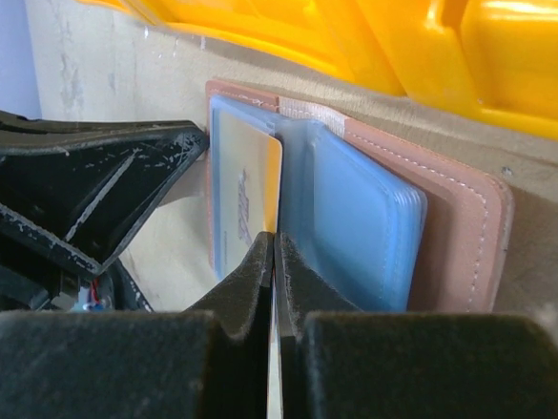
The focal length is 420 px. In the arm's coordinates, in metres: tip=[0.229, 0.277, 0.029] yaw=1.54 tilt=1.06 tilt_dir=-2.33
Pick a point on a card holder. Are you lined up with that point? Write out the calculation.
Card holder: at (350, 208)
Spot straight below the gripper: (316, 227)
Error right in the picture ~ 0.038 m
Error up in the picture ~ 0.021 m
Picture right, in the arm's axes = (cos(yaw), sin(yaw)) = (cos(1.54), sin(1.54)) = (0.031, 1.000)
Picture up, in the arm's axes = (-sin(yaw), cos(yaw)) = (-1.000, 0.031)
Move = error right * picture right + error up * picture up = 0.038 * (0.031, 1.000) + 0.021 * (-1.000, 0.031) = (-0.020, 0.039) m
Target = tip + move = (0.229, 0.277) + (-0.020, 0.039) = (0.209, 0.316) m
Distance to move = sqrt((-0.020)**2 + 0.039**2) = 0.044 m
Lined up (within 0.02 m)? 0.044 >= 0.02, so no
